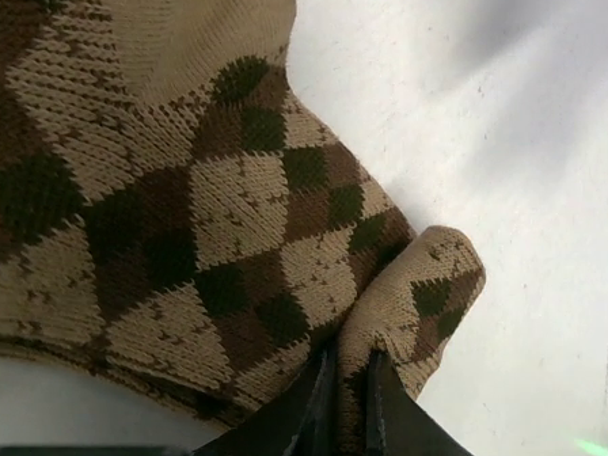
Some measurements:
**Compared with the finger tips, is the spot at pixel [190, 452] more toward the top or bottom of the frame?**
bottom

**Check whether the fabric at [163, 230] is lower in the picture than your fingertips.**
no

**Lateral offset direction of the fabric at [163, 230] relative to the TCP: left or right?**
left

